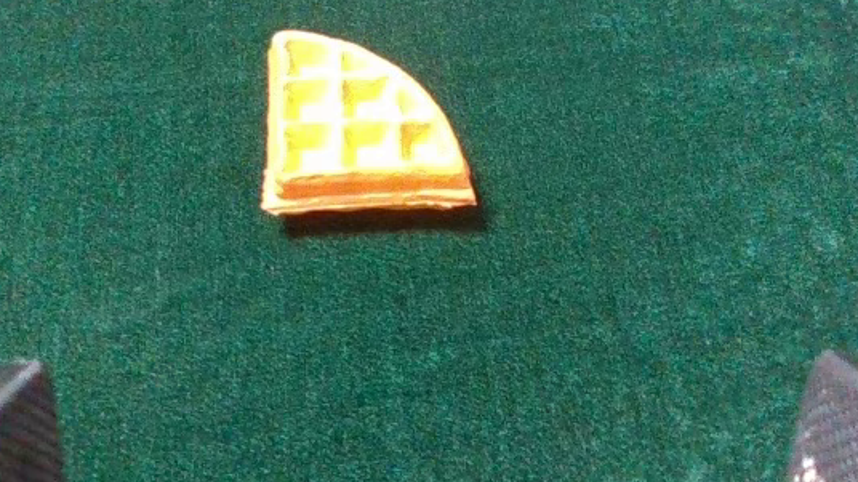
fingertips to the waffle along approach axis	272 millimetres
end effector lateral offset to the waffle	Left 15 millimetres
